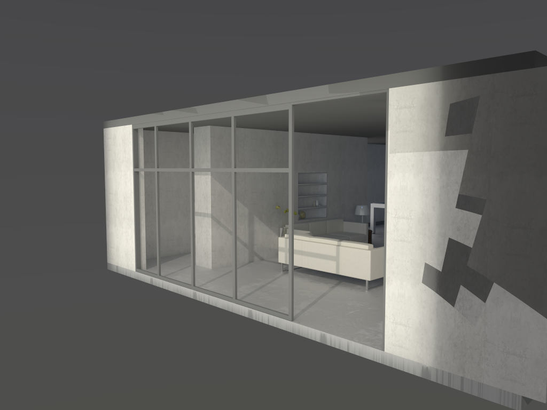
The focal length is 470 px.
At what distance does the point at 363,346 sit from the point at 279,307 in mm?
1536

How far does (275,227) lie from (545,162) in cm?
626

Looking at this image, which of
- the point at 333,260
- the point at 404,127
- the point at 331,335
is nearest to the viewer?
the point at 404,127

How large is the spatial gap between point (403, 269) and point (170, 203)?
6.18 metres

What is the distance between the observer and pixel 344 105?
560cm

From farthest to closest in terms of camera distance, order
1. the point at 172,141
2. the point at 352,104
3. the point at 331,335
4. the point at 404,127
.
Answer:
the point at 172,141 > the point at 352,104 > the point at 331,335 > the point at 404,127

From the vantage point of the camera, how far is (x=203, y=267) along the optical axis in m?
8.49

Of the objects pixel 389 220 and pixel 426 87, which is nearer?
pixel 426 87

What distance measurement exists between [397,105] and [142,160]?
5.08 metres

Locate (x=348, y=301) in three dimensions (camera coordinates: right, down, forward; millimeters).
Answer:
(991, 1282, 6299)

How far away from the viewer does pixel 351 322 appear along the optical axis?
5424mm

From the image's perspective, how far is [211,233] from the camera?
8.29 metres

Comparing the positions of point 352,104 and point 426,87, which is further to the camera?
point 352,104

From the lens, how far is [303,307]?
603 cm

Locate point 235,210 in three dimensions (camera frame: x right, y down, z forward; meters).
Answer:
(-0.49, 0.07, 6.13)

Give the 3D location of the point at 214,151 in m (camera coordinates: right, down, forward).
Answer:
(-1.03, -0.93, 8.24)

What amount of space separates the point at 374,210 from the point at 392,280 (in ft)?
27.8

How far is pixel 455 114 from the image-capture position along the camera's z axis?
155 inches

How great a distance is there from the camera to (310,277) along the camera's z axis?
7689 mm

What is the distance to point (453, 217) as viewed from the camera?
400 cm

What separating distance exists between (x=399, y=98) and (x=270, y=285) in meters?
3.77

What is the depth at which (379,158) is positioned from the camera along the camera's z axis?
14.6 meters

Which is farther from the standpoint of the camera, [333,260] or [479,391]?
[333,260]
